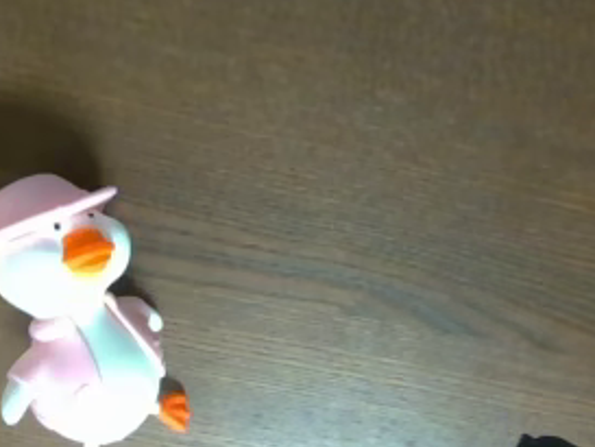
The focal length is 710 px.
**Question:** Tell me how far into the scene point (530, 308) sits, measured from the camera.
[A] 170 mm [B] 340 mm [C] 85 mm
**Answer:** [B] 340 mm

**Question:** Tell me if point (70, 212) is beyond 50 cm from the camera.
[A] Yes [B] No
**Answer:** [B] No

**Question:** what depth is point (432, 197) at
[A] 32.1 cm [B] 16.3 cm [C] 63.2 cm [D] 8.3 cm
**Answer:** [A] 32.1 cm

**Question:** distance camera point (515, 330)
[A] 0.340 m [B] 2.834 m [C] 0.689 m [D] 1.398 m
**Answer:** [A] 0.340 m

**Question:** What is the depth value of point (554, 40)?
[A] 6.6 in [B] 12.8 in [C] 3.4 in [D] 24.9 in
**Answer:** [B] 12.8 in

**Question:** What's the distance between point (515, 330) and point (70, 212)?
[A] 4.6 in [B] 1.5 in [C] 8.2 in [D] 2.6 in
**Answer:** [C] 8.2 in

